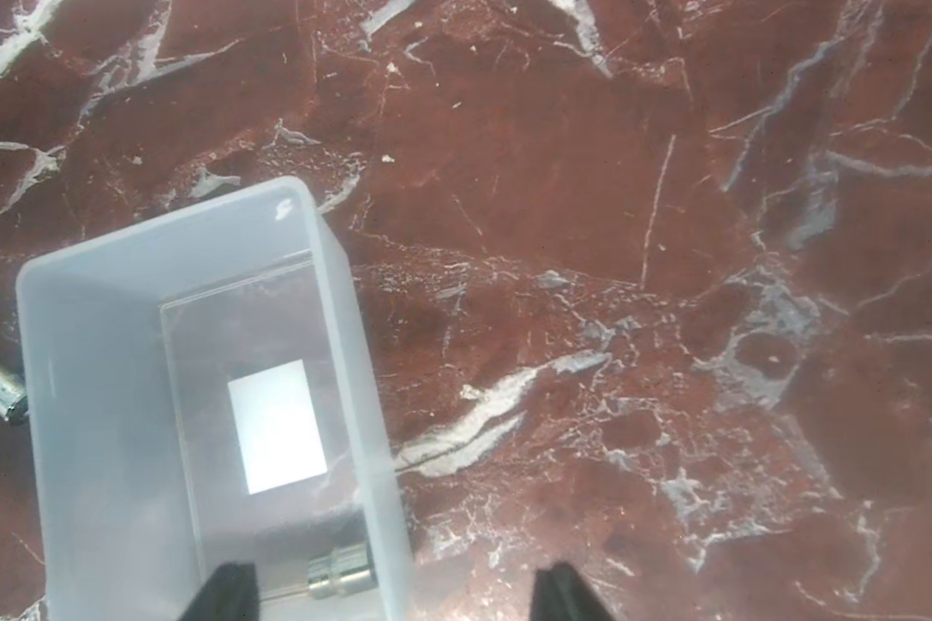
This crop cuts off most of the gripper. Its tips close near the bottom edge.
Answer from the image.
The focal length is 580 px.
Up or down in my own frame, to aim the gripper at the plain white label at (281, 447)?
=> down
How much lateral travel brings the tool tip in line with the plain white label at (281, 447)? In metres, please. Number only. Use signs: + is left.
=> 0.047
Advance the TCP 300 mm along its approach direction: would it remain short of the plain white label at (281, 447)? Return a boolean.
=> False
